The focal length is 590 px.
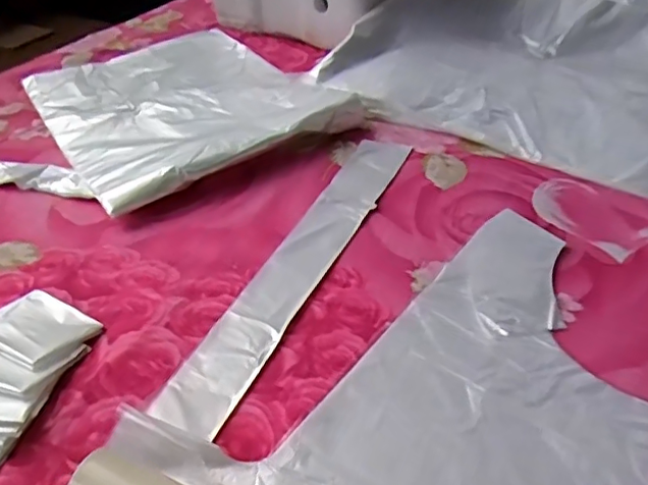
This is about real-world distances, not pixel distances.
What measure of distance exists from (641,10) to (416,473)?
66.2cm

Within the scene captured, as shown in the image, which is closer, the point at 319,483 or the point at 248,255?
the point at 319,483

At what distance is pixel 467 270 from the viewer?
486mm

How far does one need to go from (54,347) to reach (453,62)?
536 millimetres

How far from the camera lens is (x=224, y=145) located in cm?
59.8

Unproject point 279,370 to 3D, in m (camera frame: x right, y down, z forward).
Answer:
(-0.032, 0.092, 0.425)

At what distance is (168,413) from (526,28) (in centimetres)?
64.5

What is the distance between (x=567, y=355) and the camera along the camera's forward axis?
42.2 cm

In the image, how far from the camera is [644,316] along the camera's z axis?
452 millimetres

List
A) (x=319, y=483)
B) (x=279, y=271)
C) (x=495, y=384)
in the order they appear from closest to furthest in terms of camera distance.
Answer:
(x=319, y=483) → (x=495, y=384) → (x=279, y=271)

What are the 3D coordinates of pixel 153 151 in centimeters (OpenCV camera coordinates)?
(-18.1, -9.7, 62.4)

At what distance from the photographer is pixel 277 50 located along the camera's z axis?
852 mm

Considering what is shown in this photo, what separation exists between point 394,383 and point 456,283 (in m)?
0.109

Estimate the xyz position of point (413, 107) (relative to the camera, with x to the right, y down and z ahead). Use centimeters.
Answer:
(10.2, -15.4, 67.1)

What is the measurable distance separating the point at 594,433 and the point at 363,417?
14.8 cm

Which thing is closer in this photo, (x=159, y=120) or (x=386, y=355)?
(x=386, y=355)

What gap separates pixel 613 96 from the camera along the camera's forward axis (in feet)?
2.198

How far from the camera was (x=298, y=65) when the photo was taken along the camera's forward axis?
823 millimetres

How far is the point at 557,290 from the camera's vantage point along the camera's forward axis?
1.548 ft

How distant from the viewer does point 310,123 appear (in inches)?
25.67

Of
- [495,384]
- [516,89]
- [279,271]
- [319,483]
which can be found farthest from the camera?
[516,89]

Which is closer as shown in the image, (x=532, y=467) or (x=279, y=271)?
(x=532, y=467)

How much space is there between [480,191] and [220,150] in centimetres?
26.0
